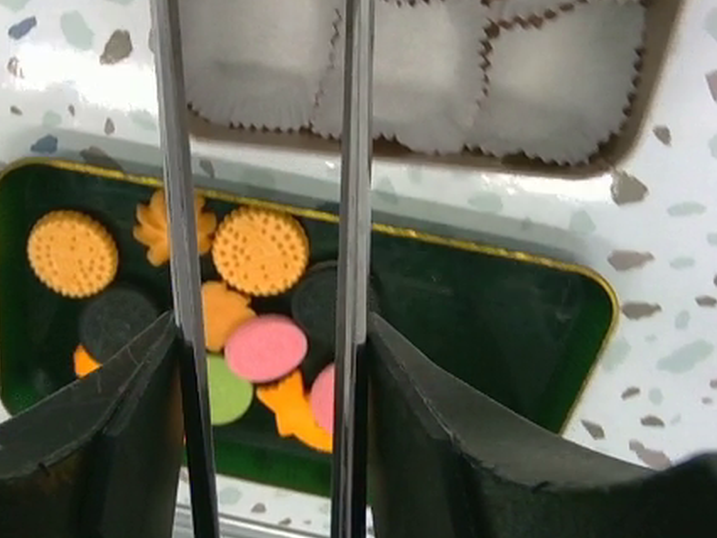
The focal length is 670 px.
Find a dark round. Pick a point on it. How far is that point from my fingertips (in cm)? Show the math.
Where the fingertips would meet: at (272, 328), depth ≈ 14.9 cm
Dark round: at (120, 312), depth ≈ 35.0 cm
Forward = object depth - fingertip depth = 35.0 - 14.9 = 20.1 cm
Right of the fingertips ≈ -8.2 cm
Down from the fingertips ≈ 1.6 cm
Total distance = √(forward² + right² + down²) = √(20.1² + (-8.2)² + 1.6²) = 21.8 cm
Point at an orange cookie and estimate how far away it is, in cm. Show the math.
Location: (258, 247)
Opposite edges: (213, 252), (307, 252)
Span in pixels = 307 - 213 = 94 px
True span ≈ 4.7 cm
Depth = focal length × true span / span in pixels = 670 × 4.7 / 94 = 33.5 cm
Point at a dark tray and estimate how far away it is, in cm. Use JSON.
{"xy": [518, 322], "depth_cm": 34.7}
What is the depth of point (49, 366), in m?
0.402
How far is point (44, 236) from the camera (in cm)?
34.4
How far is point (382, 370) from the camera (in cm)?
11.3
